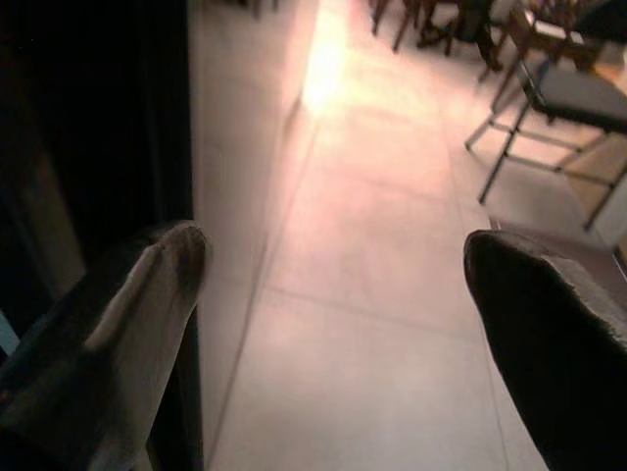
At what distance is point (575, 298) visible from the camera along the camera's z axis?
0.065 m

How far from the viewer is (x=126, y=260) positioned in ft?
0.235

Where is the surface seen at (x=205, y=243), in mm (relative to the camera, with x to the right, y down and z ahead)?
(-28, 3, 105)

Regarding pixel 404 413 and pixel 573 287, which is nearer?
pixel 573 287

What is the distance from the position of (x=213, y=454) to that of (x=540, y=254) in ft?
2.821

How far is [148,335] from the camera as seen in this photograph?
71 millimetres

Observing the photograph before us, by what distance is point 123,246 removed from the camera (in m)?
0.076

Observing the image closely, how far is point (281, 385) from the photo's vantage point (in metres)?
0.878

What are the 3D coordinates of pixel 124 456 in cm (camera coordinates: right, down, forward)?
(-3.2, 3.9, 6.9)

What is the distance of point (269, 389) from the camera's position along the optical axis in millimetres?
869

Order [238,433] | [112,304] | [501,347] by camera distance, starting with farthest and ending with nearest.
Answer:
[238,433], [501,347], [112,304]

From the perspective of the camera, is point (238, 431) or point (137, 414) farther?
point (238, 431)

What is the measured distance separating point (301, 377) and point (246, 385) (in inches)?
4.80

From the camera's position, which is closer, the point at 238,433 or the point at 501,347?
the point at 501,347

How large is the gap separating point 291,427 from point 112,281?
859mm

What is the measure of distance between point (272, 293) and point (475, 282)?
966mm

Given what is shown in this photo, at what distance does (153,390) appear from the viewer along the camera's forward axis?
75mm

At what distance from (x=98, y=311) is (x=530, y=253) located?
0.252ft

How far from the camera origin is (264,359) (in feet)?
2.985

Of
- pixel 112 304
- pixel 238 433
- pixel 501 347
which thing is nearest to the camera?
pixel 112 304

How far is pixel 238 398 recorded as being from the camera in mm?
849

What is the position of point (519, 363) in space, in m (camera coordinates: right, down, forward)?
(0.041, 0.025, 0.078)

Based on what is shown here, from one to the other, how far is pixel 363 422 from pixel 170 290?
2.871 ft
